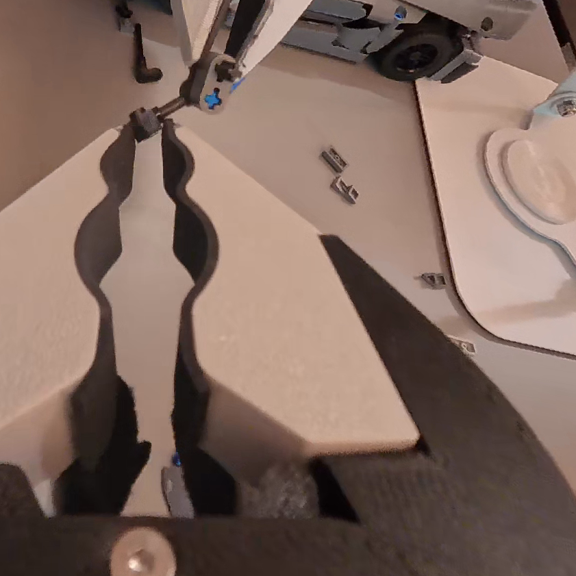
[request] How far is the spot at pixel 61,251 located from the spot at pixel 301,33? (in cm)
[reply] 29.6cm.
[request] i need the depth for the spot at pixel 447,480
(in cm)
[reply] 7.1cm.
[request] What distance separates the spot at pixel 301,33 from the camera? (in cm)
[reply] 33.3cm.
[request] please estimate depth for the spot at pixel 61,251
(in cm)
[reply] 8.5cm.
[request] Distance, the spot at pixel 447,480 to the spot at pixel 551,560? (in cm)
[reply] 1.0cm.
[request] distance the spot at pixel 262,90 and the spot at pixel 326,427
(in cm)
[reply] 28.6cm.
